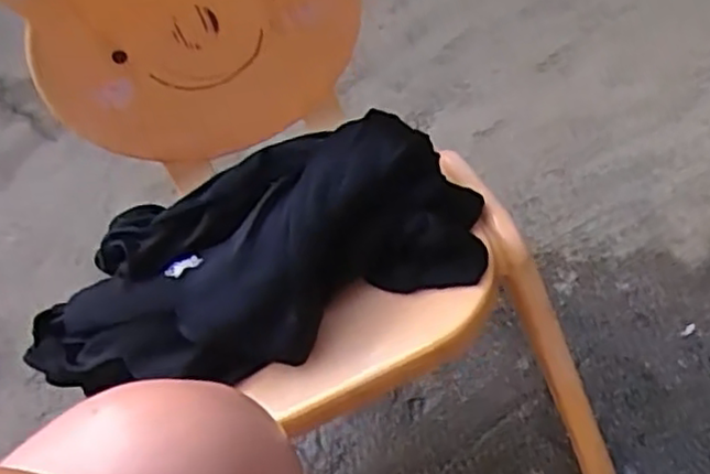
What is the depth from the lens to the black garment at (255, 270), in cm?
58.1
